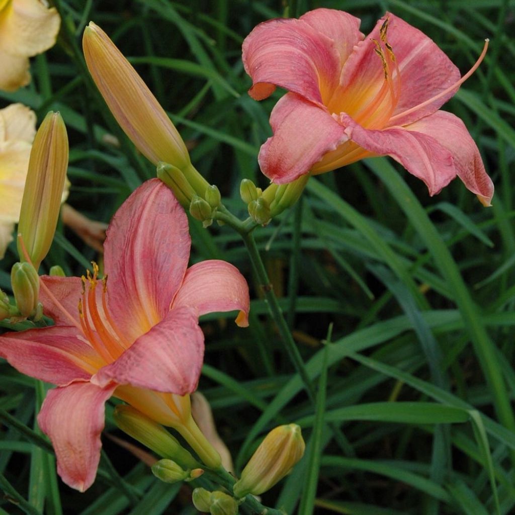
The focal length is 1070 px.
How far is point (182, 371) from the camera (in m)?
0.377
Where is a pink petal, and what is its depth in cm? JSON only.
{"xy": [146, 257], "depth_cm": 44.1}
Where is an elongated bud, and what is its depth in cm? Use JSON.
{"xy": [43, 189], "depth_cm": 44.0}
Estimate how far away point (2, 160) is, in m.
0.579
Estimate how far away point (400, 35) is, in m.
0.506
